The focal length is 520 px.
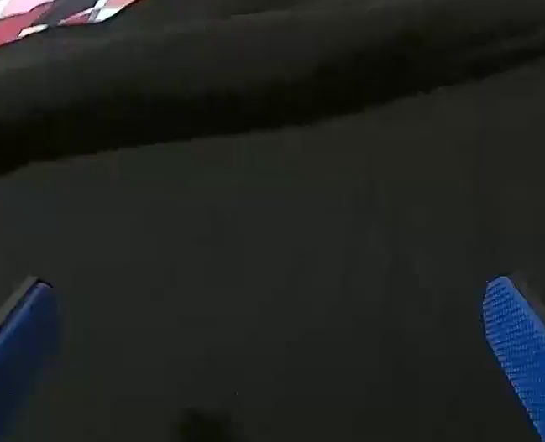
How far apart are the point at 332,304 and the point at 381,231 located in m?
0.03

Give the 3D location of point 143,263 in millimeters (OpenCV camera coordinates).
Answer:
(-45, 16, 179)

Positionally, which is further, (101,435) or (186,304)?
(186,304)

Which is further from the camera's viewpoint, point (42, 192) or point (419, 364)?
point (42, 192)

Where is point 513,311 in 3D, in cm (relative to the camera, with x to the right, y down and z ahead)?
(5.1, 2.1, 10.2)

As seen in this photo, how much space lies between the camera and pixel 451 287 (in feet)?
0.48

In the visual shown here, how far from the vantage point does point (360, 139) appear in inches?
7.56

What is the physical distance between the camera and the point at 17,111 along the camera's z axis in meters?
0.21

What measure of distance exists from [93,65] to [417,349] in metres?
0.17

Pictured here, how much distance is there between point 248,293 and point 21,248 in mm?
100

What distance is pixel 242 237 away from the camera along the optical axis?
17.7cm

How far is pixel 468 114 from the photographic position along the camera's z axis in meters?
0.18

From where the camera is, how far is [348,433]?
13.1 cm

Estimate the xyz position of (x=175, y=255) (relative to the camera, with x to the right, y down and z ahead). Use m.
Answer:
(-0.033, 0.012, 0.178)

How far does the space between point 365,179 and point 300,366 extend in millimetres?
71

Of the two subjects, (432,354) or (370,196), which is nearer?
(432,354)

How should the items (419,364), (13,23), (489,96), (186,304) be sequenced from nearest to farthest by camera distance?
1. (419,364)
2. (186,304)
3. (489,96)
4. (13,23)

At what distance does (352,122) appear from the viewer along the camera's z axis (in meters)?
0.20

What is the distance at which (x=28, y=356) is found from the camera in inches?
3.90

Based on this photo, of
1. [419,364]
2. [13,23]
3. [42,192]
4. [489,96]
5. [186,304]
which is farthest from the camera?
[13,23]

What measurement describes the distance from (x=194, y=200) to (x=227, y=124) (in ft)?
0.13

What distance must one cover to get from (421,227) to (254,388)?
73 millimetres

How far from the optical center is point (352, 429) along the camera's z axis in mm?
131
